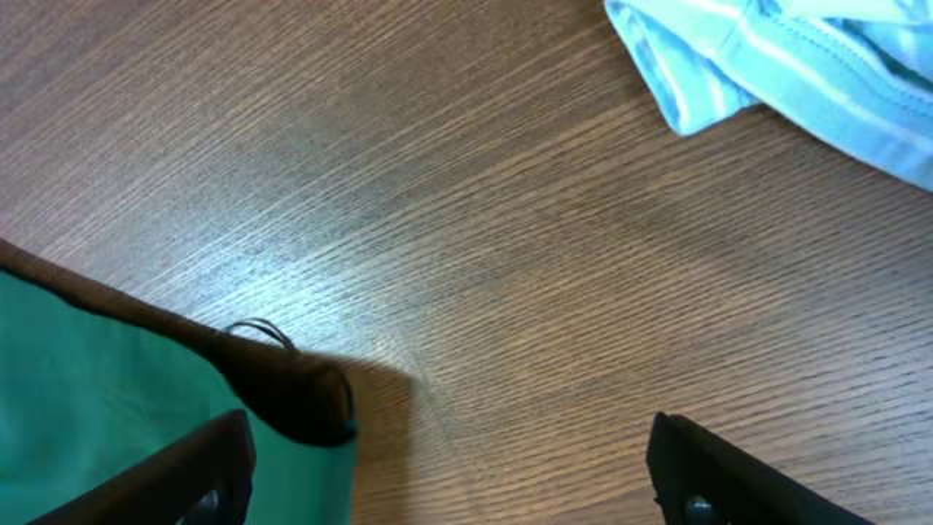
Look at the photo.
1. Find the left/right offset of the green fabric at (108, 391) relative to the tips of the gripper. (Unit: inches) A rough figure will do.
From here, 7 in to the left.
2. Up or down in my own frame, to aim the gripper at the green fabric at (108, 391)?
It's down in the gripper's frame.
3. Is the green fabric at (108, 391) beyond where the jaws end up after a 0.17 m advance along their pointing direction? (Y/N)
N
